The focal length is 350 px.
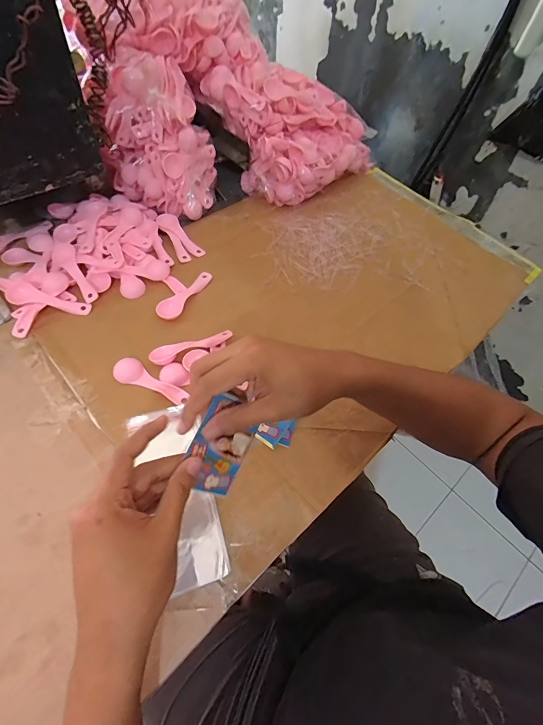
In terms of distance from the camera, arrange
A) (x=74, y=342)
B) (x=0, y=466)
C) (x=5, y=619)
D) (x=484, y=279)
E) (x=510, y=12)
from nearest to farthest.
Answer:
(x=5, y=619) → (x=0, y=466) → (x=74, y=342) → (x=484, y=279) → (x=510, y=12)

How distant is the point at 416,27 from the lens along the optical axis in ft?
2.97

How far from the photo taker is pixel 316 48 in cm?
114.7

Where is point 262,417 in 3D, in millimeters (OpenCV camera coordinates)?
(-8, 47, 300)

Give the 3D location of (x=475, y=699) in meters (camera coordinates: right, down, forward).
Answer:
(0.140, 0.232, 0.240)

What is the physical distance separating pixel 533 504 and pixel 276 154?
62.1 centimetres

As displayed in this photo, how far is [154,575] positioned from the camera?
0.806 feet

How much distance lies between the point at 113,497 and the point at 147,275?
385mm

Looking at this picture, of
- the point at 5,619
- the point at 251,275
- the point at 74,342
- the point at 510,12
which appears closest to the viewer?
the point at 5,619

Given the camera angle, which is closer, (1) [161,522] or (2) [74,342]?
(1) [161,522]

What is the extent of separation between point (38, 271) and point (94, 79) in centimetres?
30.0

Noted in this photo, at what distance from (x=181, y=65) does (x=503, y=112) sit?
0.77m

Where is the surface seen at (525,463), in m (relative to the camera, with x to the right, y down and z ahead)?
(0.242, 0.096, 0.334)

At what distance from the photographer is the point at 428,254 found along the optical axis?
63.8 centimetres

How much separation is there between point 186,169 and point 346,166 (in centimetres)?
32.0

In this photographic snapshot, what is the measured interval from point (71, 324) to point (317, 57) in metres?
1.25

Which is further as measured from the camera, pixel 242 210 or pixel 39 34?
pixel 242 210

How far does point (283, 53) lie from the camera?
1.25 metres

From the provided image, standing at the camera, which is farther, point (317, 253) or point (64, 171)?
point (317, 253)

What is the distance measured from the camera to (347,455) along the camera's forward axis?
420 mm

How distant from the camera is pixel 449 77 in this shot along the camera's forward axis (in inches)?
35.97

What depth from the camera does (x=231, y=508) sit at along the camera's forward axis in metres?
0.38

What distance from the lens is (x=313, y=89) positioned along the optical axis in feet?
2.12
